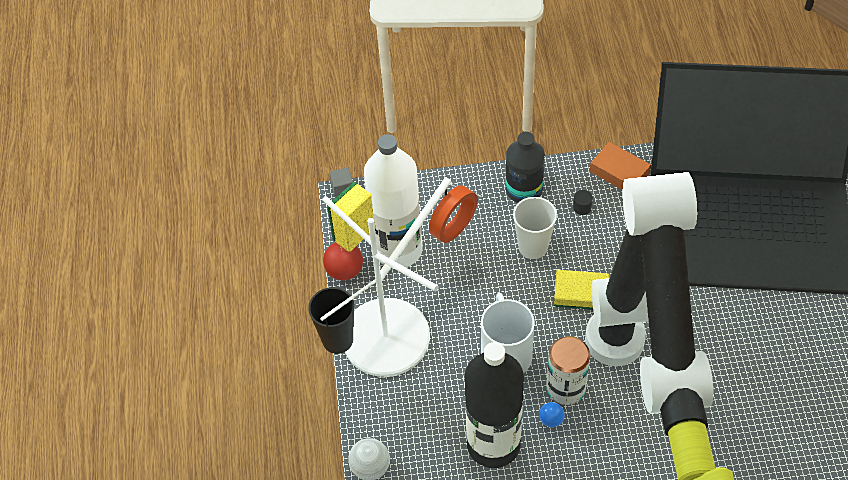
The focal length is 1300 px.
<question>What's the camera depth reading for the mug at (509, 329)? No need to be exact. Tell me briefly.</question>
<answer>Approximately 2.2 metres.</answer>
<question>What's the camera depth reading for the spot at (838, 268)? No need to be exact. Tell me briefly.</question>
<answer>Approximately 2.3 metres.</answer>
<question>What's the camera depth reading for the bottle at (524, 168)? No need to be exact. Tell me briefly.</question>
<answer>Approximately 2.3 metres.</answer>
<question>What's the camera depth reading for the cup at (534, 226)? No need to be exact. Tell me briefly.</question>
<answer>Approximately 2.3 metres.</answer>
<question>What's the camera depth reading for the spot at (537, 466)? No need to be exact. Tell me briefly.</question>
<answer>Approximately 2.1 metres.</answer>
